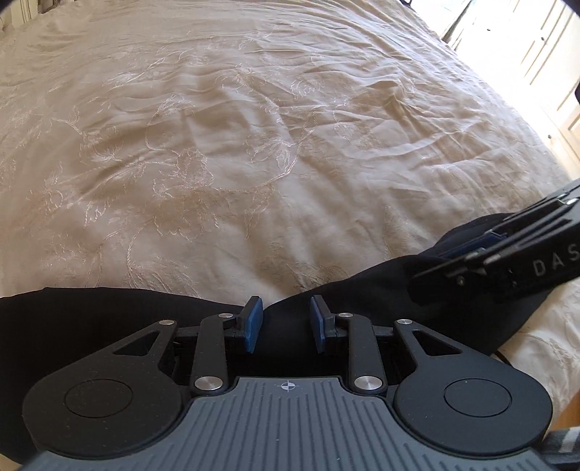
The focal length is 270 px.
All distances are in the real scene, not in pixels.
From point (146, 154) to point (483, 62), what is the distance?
2.948 m

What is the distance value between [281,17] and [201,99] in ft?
1.460

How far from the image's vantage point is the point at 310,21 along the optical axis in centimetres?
49.4

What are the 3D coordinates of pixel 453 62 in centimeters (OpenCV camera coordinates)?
(54.0, -59.3, 61.8)

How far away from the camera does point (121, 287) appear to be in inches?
6.68

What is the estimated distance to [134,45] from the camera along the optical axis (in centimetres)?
34.2

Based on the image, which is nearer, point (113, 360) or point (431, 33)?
point (113, 360)

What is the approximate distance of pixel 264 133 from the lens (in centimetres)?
26.3

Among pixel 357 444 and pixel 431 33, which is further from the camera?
pixel 431 33

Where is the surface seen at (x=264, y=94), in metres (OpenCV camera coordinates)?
(-0.031, -0.180, 0.293)

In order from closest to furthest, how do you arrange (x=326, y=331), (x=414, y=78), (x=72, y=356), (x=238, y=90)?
(x=326, y=331), (x=72, y=356), (x=238, y=90), (x=414, y=78)

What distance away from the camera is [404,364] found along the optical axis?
74 millimetres

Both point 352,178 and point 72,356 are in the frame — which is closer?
point 72,356

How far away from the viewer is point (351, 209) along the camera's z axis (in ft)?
0.786

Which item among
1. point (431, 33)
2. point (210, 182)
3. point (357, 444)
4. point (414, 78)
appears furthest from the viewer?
point (431, 33)

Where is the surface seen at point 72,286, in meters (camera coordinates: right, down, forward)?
(-0.171, 0.035, 0.159)

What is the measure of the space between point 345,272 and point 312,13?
0.744m

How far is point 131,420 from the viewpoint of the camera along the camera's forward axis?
0.042m

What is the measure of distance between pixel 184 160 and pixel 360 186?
169mm

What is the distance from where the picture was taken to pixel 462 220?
0.259 metres

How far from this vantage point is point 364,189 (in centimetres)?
25.2

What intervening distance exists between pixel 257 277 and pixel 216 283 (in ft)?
0.101

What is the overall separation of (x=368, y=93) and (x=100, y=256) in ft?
1.266
